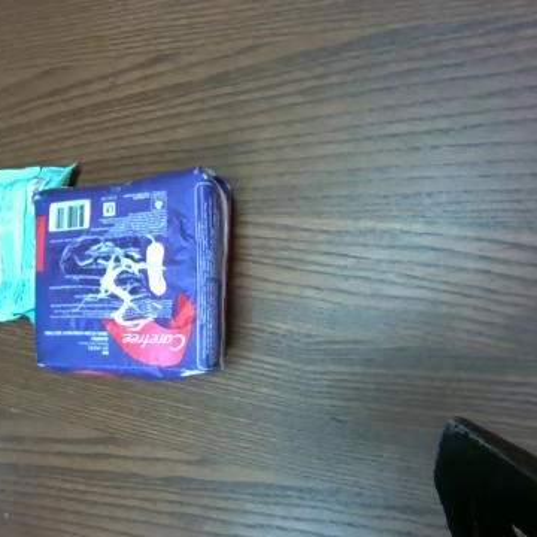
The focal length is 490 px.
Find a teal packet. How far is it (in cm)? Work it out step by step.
Position in the image: (3, 300)
Edge pixels: (16, 317), (30, 167)
Span in pixels = sqrt((30 - 16)^2 + (317 - 167)^2) = 151 px
Actual span: about 11.8 cm
Depth = focal length * actual span / span in pixels = 490 * 11.8 / 151 = 38.3 cm
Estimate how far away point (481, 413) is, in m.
0.27
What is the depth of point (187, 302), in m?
0.28
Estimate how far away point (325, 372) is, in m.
0.30
